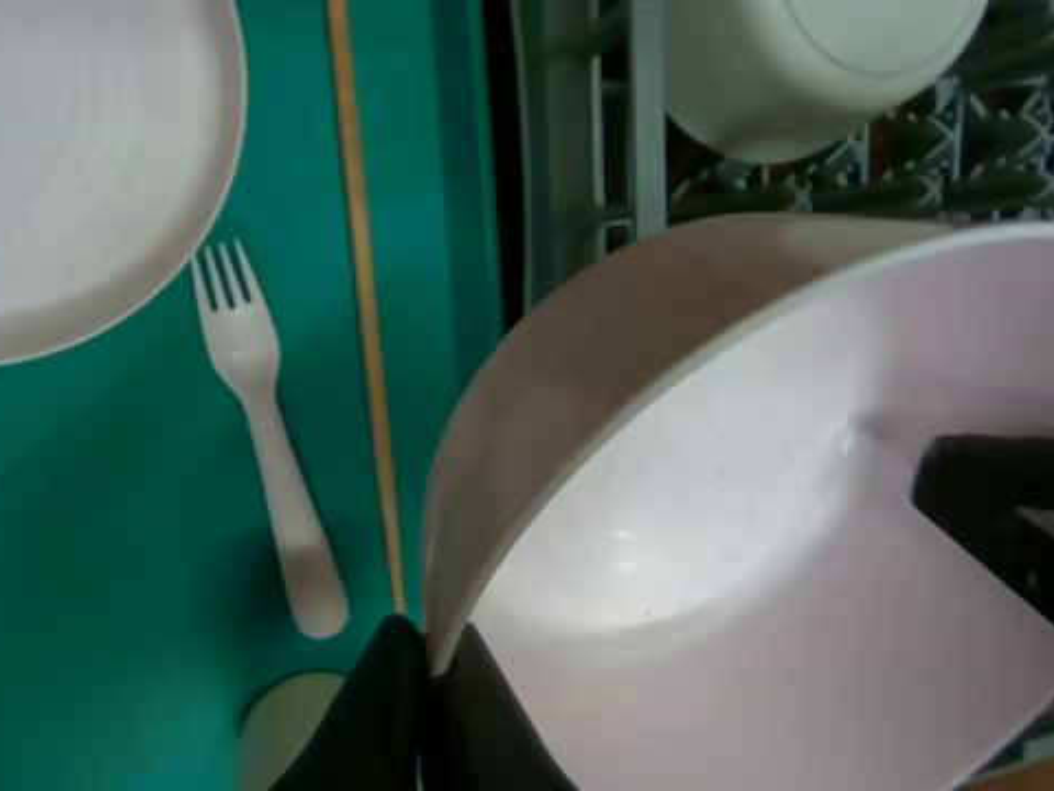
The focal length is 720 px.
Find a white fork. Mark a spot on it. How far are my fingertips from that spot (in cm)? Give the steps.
Where the fingertips would meet: at (420, 648), depth ≈ 9.5 cm
White fork: at (238, 328), depth ≈ 26.0 cm
Forward = object depth - fingertip depth = 26.0 - 9.5 = 16.5 cm
Right of the fingertips ≈ -6.8 cm
Down from the fingertips ≈ -5.8 cm
Straight-line distance = sqrt(forward^2 + right^2 + down^2) = sqrt(16.5^2 + (-6.8)^2 + (-5.8)^2) = 18.8 cm
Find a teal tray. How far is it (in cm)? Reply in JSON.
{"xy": [9, 627], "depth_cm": 26.1}
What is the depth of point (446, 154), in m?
0.27
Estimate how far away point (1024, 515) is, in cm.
12.0
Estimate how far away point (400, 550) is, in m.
0.30
